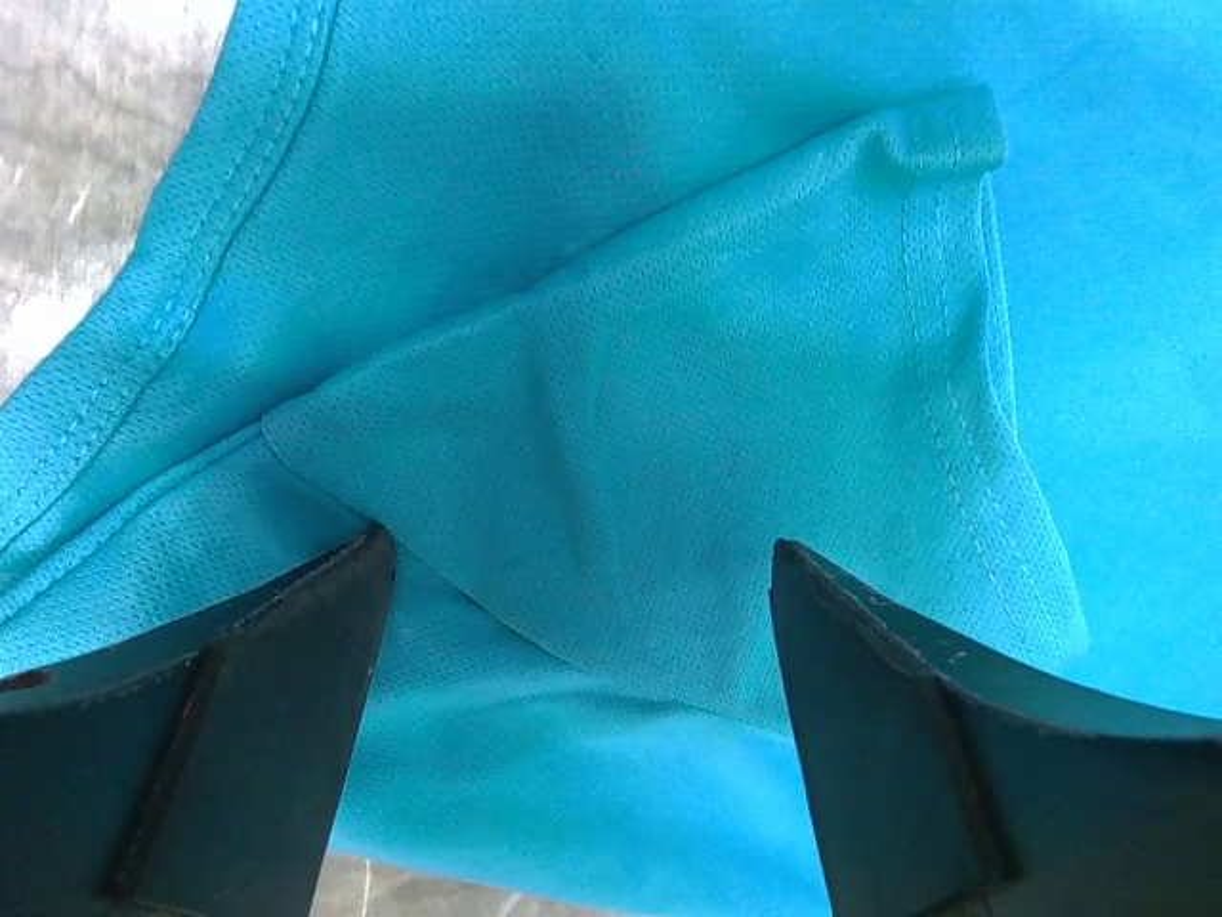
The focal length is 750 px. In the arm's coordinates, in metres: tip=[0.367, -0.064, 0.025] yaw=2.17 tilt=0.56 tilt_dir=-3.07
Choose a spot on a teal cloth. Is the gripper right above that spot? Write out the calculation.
Teal cloth: pixel (604, 297)
Spot straight below the gripper: (576, 547)
Gap right in the image ≈ 0.006 m
Gap up in the image ≈ 0.049 m
Image right, in the arm's axes = (cos(yaw), sin(yaw)) = (cos(2.17), sin(2.17)) = (-0.564, 0.826)
Image up, in the arm's axes = (-sin(yaw), cos(yaw)) = (-0.826, -0.564)
Move = gap right * image right + gap up * image up = 0.006 * (-0.564, 0.826) + 0.049 * (-0.826, -0.564) = (-0.044, -0.023) m
New position = tip + move = (0.367, -0.064) + (-0.044, -0.023) = (0.323, -0.087) m
Length of the move = sqrt((-0.044)^2 + (-0.023)^2) = 0.050 m
Lined up (within 0.02 m)? 0.050 >= 0.02, so no
